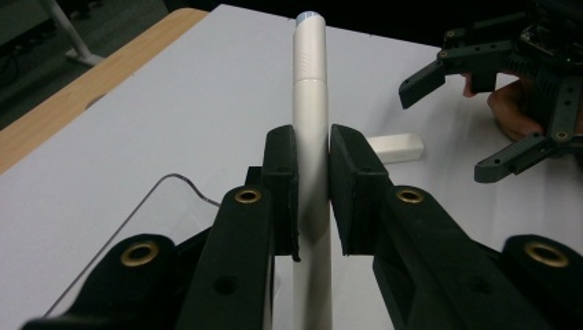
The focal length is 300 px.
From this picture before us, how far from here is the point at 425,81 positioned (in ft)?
0.79

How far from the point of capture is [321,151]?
105 millimetres

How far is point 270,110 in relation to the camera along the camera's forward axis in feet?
1.09

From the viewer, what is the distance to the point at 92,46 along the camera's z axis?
5.548ft

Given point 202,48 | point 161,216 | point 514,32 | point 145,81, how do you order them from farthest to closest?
1. point 202,48
2. point 145,81
3. point 514,32
4. point 161,216

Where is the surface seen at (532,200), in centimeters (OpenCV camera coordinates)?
(20.1, 2.9, 24.7)

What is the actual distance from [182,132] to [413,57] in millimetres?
292

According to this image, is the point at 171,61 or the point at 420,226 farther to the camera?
the point at 171,61

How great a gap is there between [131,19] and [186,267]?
2.24 m

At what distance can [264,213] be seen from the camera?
6.8cm

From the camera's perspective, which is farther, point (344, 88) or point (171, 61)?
point (171, 61)

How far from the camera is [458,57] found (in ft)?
0.75

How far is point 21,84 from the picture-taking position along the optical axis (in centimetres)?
151.8

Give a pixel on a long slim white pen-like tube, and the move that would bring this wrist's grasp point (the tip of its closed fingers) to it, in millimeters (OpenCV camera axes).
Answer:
[310,102], offset (-4, -23, -10)

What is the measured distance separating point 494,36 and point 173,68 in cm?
35.3

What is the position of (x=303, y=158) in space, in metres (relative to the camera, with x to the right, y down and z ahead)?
(0.004, -0.002, 0.106)

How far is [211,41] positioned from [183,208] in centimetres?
32.9

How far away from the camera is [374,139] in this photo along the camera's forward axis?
0.886 feet
